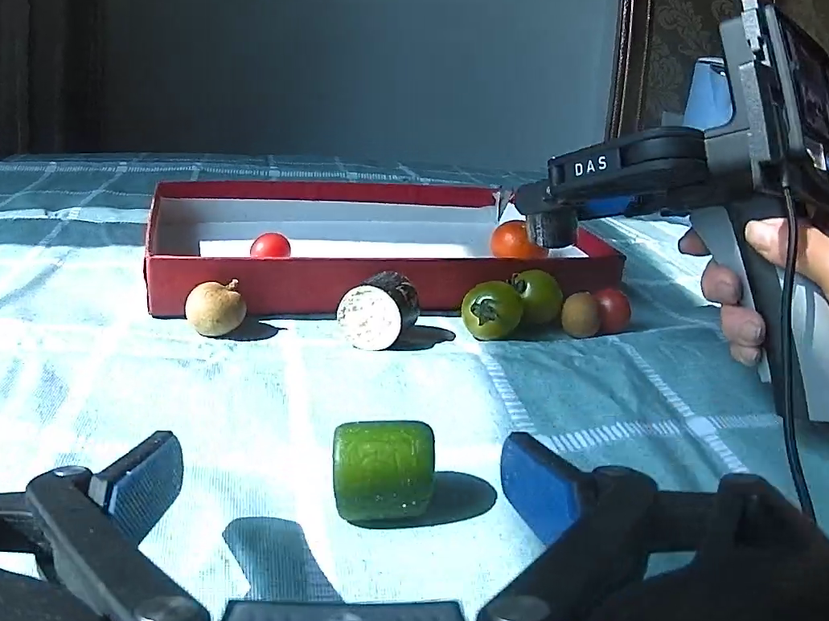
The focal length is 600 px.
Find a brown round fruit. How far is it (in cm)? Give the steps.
Location: (216, 309)
Opposite edges: (184, 311), (246, 307)
Size in the image = sqrt((246 - 184)**2 + (311 - 307)**2) = 62 px
Physical size ~ 3.2 cm
Distance = focal length * physical size / size in the image = 600 * 3.2 / 62 = 31.0 cm
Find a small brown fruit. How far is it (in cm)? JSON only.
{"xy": [580, 313], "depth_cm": 33.1}
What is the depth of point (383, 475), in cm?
16.7
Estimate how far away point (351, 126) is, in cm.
137.2
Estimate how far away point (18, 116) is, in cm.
103.5
